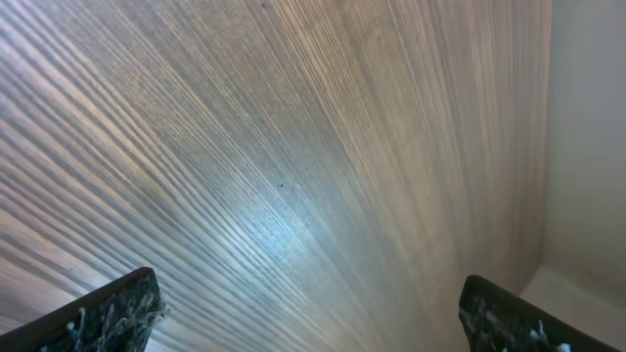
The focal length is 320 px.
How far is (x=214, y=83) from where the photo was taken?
0.224m

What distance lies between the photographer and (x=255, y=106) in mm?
247

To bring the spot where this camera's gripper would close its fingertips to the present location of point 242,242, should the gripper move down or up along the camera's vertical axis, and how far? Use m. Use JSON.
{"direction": "down", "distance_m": 0.026}

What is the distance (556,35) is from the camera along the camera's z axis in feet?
1.530

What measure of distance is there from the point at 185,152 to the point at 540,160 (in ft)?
2.146

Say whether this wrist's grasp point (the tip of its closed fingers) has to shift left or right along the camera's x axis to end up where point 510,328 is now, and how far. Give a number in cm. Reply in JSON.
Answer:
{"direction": "right", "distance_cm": 4.7}

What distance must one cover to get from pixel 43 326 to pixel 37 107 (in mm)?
169

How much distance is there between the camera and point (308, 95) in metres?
0.270

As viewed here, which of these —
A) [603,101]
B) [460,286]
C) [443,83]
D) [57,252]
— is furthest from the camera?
[460,286]

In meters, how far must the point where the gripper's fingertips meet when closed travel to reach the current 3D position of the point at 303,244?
0.239

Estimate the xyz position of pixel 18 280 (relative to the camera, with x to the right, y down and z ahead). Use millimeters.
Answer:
(-188, 66, 200)

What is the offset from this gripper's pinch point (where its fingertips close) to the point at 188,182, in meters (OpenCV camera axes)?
(-0.093, -0.030, 0.143)

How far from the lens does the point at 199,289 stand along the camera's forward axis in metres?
0.278

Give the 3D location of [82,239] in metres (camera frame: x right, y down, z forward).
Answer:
(-0.156, 0.042, 0.212)

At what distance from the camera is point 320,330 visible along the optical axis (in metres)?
0.402

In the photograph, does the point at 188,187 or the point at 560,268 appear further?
the point at 560,268

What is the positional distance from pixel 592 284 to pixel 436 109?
0.783 meters

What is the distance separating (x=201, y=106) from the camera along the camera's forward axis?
224 millimetres

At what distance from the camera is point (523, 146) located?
544 millimetres

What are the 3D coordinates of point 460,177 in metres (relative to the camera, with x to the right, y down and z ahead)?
(0.213, 0.001, 0.460)

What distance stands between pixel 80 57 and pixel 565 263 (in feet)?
3.451

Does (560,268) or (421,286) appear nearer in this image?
(421,286)

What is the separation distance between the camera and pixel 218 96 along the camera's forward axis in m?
0.228

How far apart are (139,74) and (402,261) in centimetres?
39.5

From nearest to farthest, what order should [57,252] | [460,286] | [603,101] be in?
[57,252] → [603,101] → [460,286]

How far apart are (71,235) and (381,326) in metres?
0.433

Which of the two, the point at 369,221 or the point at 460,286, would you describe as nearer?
the point at 369,221
